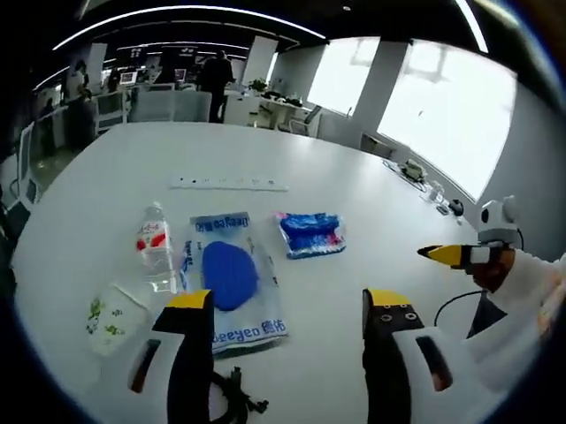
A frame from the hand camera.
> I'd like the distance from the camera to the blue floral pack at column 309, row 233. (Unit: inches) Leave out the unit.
13.4
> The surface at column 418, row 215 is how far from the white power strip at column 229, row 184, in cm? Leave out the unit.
72.4
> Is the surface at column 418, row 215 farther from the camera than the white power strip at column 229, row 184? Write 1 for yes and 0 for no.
1
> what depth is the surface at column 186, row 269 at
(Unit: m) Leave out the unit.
0.212
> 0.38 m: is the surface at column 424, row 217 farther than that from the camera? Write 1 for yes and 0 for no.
1
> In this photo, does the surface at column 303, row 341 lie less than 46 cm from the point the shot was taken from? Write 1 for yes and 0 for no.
1
